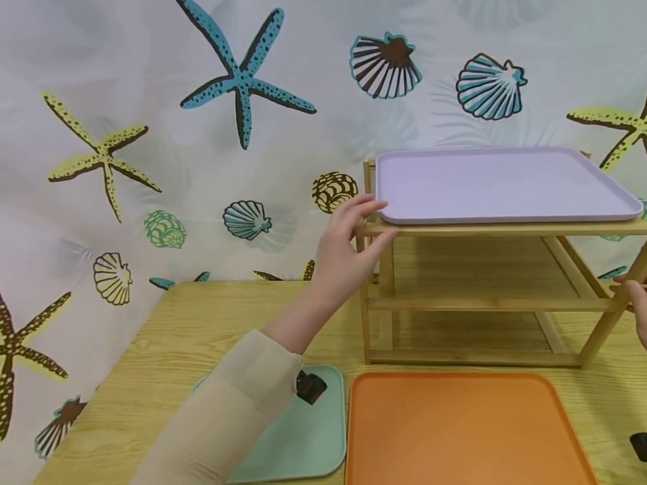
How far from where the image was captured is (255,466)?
1.626 ft

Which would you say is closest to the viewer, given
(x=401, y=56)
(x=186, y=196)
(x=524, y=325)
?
(x=401, y=56)

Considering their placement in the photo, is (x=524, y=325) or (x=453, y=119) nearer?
(x=453, y=119)

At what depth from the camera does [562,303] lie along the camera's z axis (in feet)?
1.514

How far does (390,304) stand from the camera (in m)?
0.495

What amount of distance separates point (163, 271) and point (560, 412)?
0.763 metres

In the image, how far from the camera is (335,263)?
37.4cm

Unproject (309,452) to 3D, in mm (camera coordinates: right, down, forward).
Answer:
(-18, 315, 488)

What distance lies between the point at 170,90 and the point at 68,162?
0.595 ft

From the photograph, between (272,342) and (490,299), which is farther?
(490,299)

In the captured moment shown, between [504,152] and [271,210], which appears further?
[271,210]

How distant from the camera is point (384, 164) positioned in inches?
20.78

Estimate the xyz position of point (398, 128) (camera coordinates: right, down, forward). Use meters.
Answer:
(0.117, -0.196, 0.543)

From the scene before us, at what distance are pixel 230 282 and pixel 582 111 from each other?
733 millimetres

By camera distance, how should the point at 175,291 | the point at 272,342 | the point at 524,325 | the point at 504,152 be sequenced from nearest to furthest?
the point at 272,342 < the point at 504,152 < the point at 524,325 < the point at 175,291

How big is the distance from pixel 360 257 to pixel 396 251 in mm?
237

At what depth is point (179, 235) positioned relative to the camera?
29.62 inches

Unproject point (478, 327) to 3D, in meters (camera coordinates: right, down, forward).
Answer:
(0.270, 0.166, 0.605)

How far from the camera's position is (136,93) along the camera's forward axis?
553mm

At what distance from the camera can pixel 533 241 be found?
576 millimetres

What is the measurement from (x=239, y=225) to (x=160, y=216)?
161 mm

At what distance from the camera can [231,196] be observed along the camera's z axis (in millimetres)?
648

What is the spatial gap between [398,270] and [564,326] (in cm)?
33.8
